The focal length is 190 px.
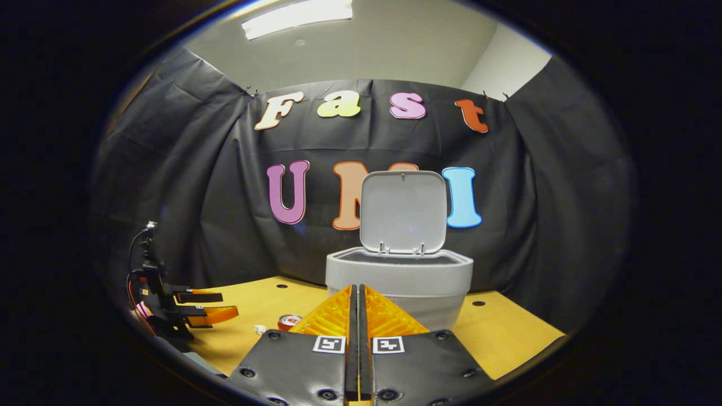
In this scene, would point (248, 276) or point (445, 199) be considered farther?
point (248, 276)

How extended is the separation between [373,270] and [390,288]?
3.4 cm

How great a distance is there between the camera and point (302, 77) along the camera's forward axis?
124.8 centimetres

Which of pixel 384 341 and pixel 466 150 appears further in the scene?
pixel 466 150

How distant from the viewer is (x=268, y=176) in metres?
0.772

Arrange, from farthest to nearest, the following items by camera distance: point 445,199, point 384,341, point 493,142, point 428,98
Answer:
point 428,98 → point 493,142 → point 445,199 → point 384,341

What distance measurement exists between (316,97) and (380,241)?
94.8 centimetres

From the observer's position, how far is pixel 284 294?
63.0cm

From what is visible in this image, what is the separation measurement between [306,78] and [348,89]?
0.948 meters

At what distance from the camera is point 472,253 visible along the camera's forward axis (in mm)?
622

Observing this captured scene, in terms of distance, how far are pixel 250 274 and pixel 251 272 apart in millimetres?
23

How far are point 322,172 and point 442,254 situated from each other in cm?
57.5

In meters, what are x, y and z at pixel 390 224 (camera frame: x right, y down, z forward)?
(0.063, 0.040, 0.376)

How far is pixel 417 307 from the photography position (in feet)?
0.594

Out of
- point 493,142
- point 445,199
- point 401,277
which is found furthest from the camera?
point 493,142

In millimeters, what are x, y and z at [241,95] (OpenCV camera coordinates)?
(-795, -847, 753)

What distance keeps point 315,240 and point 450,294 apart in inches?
25.37

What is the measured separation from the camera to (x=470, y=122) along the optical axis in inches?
28.66

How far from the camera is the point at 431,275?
17.8cm

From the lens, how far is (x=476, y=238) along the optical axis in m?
0.629

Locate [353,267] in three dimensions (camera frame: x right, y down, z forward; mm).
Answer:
(-9, 78, 200)

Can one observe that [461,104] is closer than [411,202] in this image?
No

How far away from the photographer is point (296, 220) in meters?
0.732
